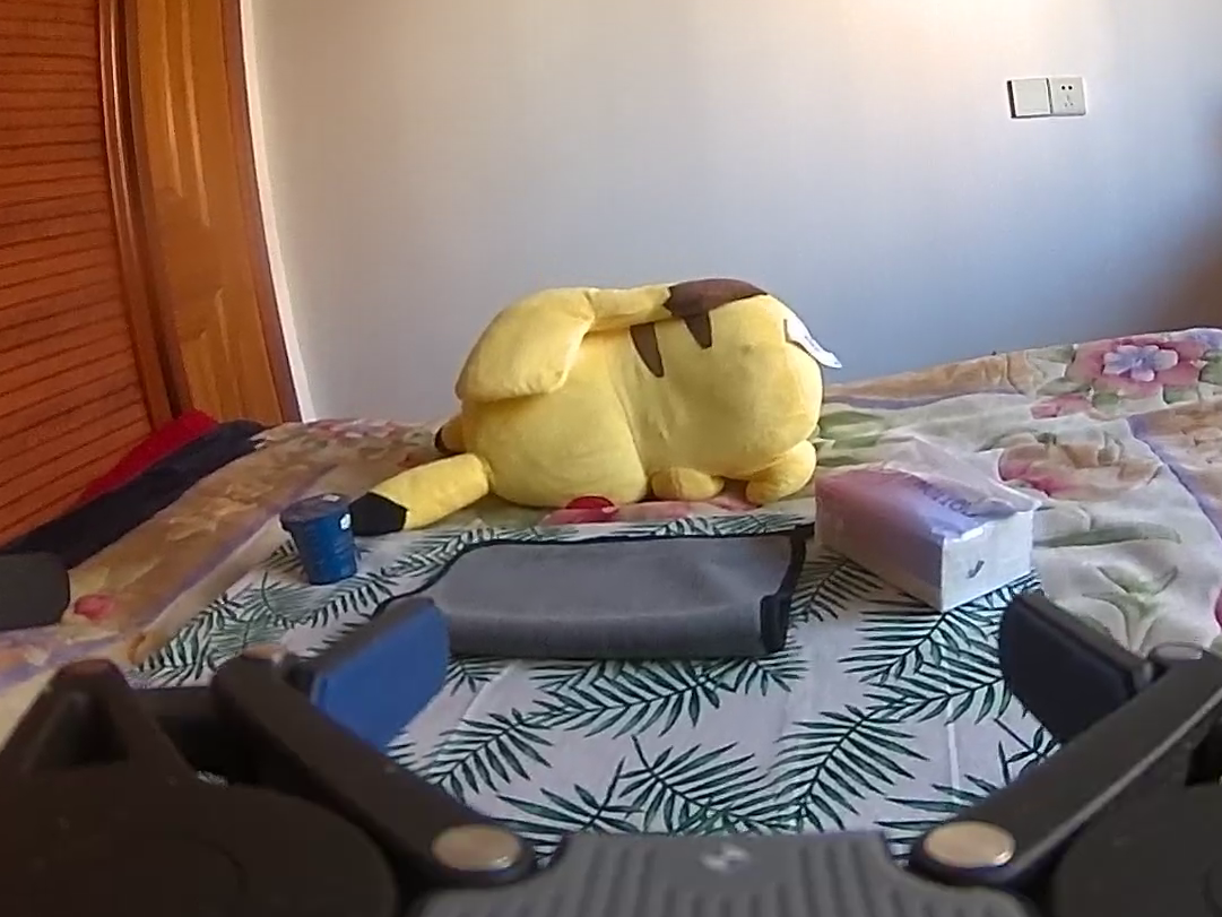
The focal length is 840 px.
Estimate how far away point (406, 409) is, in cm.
199.9
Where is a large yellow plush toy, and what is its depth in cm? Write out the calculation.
Position in the image: (676, 391)
Opposite edges: (582, 288), (598, 497)
Size in the image = √((598 - 582)² + (497 - 288)²) = 210 px
Actual size ≈ 21.3 cm
Distance = focal length × actual size / size in the image = 840 × 21.3 / 210 = 85.2 cm
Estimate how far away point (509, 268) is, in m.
1.863
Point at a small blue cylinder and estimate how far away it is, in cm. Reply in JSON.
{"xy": [318, 524], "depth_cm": 64.2}
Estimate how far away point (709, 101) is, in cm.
170.4
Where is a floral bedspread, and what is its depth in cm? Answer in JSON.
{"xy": [1178, 524], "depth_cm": 61.0}
